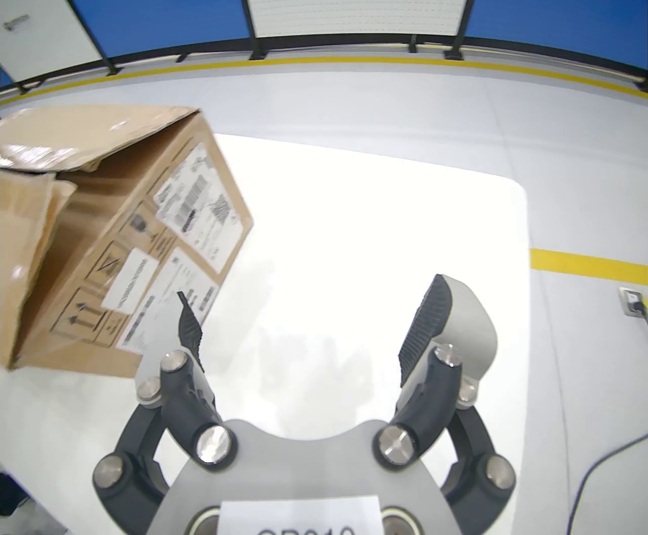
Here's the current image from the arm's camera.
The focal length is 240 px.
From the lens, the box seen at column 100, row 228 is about 6.6in away.
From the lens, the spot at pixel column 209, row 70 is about 73.8in away.
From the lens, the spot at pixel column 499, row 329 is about 10.4in away.
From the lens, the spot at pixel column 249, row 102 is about 63.3in away.
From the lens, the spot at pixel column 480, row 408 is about 9.2in away.
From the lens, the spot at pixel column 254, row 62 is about 73.8in away.
